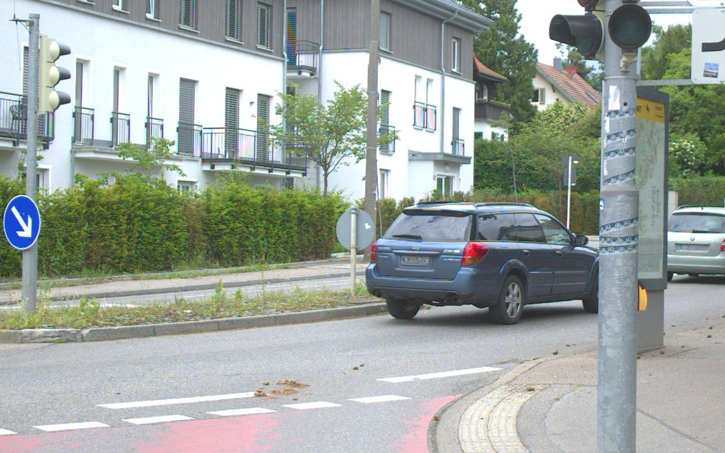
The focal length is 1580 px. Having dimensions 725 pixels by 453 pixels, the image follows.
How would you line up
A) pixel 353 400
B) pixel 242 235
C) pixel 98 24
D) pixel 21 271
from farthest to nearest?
pixel 98 24 → pixel 242 235 → pixel 21 271 → pixel 353 400

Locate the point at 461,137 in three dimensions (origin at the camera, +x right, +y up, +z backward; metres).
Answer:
(4.17, 3.70, -66.76)

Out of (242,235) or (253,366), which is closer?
(253,366)

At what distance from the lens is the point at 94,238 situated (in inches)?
1280

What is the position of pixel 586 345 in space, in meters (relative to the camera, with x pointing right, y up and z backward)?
(2.43, -1.29, -17.16)

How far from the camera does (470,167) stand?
64977 millimetres

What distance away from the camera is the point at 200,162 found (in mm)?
48128

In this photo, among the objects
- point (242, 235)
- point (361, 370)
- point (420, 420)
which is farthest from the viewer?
point (242, 235)

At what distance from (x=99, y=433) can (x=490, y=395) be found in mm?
3628

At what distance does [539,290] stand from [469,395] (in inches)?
283

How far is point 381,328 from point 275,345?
113 inches

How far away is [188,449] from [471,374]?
4.86 m

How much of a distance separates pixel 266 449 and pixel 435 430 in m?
1.59

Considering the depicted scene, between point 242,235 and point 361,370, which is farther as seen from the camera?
point 242,235

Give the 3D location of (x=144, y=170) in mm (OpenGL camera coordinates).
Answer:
(-5524, 1410, -40156)

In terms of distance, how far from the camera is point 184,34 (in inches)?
1856

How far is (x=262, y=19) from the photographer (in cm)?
5181

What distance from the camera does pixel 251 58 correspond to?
51023mm

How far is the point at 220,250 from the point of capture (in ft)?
118

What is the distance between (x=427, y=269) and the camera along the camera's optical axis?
18.8m

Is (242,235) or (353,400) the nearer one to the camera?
(353,400)

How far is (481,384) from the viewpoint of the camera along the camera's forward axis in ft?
45.1

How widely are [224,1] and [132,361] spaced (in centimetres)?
3526
